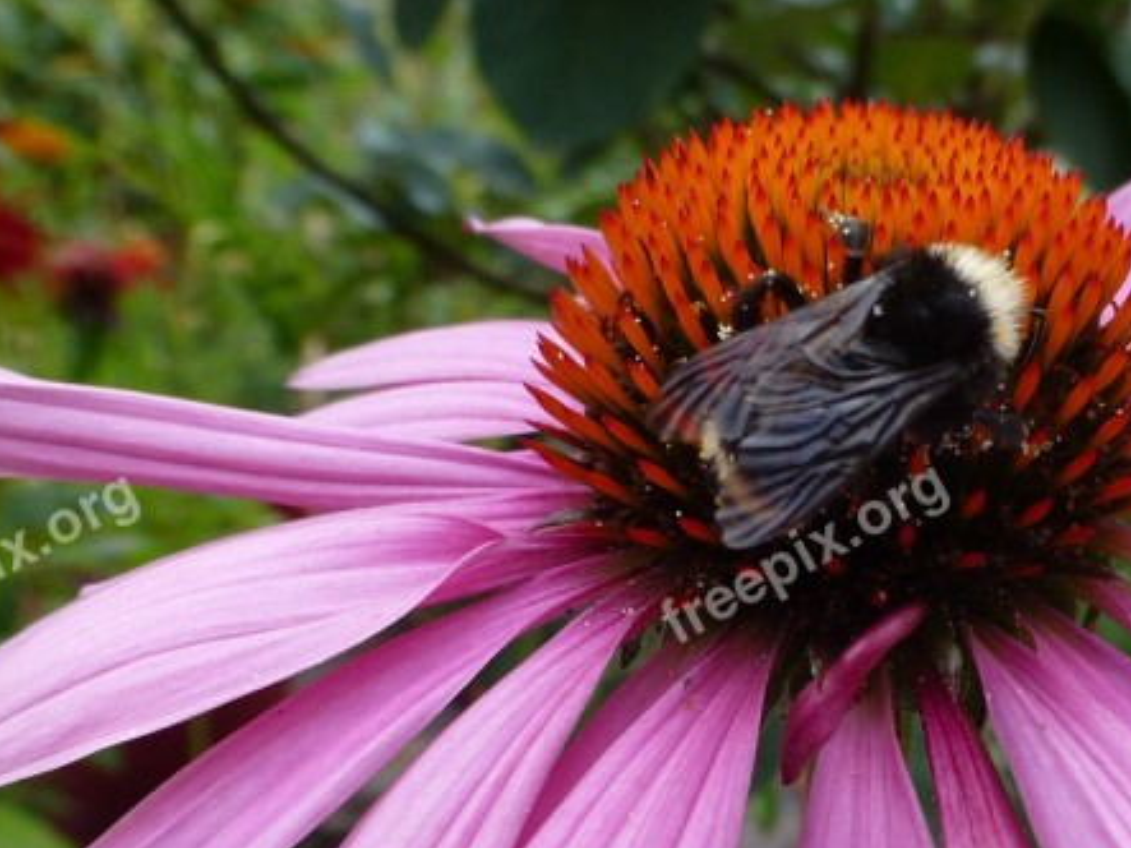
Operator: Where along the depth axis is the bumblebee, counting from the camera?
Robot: ~10.1cm.
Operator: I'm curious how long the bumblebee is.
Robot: ~1.8cm.
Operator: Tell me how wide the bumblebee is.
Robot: ~1.0cm.
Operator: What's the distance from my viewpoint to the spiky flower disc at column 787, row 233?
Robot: ~11.2cm.
